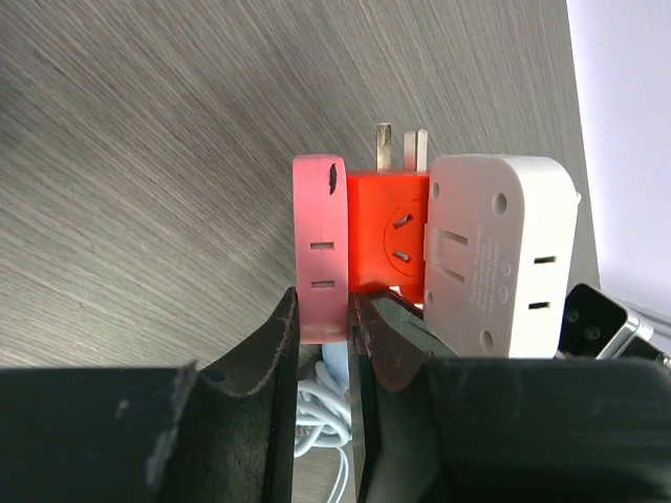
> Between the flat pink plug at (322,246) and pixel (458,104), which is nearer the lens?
flat pink plug at (322,246)
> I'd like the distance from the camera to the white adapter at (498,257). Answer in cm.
11.1
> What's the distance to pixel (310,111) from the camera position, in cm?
24.7
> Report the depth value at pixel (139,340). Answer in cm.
22.5
